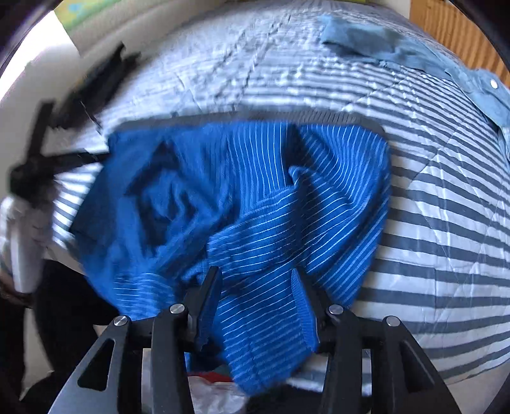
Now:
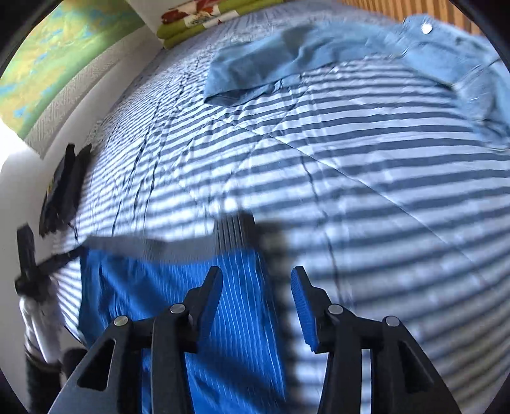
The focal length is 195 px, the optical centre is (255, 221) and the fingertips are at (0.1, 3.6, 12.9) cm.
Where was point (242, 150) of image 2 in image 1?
[359, 90]
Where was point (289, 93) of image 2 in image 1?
[392, 73]
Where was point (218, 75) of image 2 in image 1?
[339, 31]
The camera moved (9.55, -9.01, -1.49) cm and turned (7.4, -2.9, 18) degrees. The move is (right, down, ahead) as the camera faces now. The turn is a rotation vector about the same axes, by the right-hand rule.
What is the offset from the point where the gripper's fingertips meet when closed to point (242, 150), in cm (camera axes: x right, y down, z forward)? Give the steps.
Match in image 1: (359, 90)
Lens distortion: too large to triangulate
Depth by eye ≈ 19.8 cm
Right of the camera ≈ -1.3 cm
Down from the camera ≈ -7.6 cm
Offset = (right, down, depth) - fingertips = (-1.3, -7.6, 19.8) - (0.1, 3.6, 12.9) = (-1.4, -11.2, 6.9) cm
Is that point where the fingertips would close? no
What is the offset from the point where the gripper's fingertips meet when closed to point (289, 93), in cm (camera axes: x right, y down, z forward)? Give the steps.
Match in image 1: (392, 73)
Lens distortion: too large to triangulate
Depth by eye ≈ 20.4 cm
Right of the camera ≈ 4.4 cm
Down from the camera ≈ -16.1 cm
Offset = (right, down, depth) - fingertips = (4.4, -16.1, 20.4) - (0.1, 3.6, 12.9) = (4.3, -19.7, 7.5) cm
Is that point where the fingertips would close? no
